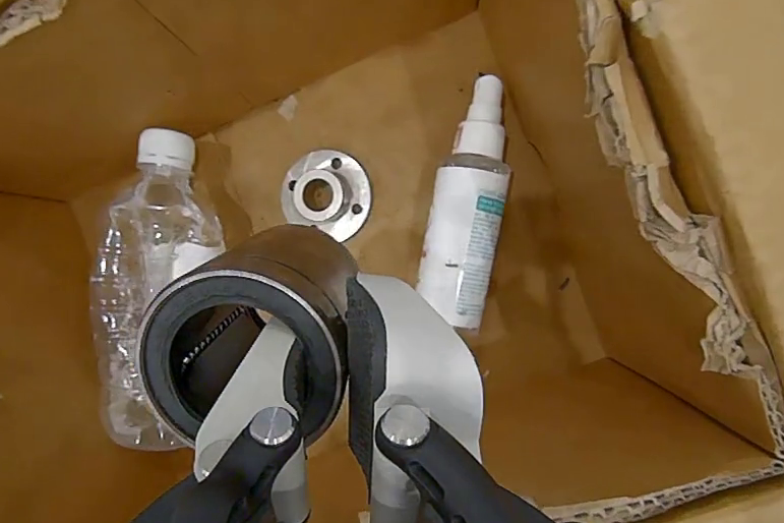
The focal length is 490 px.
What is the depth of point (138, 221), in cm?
27.6
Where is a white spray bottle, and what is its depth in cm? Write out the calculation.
Location: (469, 222)
Edges: (433, 194), (503, 208)
Span in the image = √((503 − 433)² + (208 − 194)²) = 71 px
Real span ≈ 3.8 cm
Distance = focal length × real span / span in the image = 490 × 3.8 / 71 = 26.2 cm
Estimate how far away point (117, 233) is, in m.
0.273
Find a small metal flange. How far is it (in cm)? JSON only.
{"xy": [324, 188], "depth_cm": 30.4}
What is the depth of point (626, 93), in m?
0.140
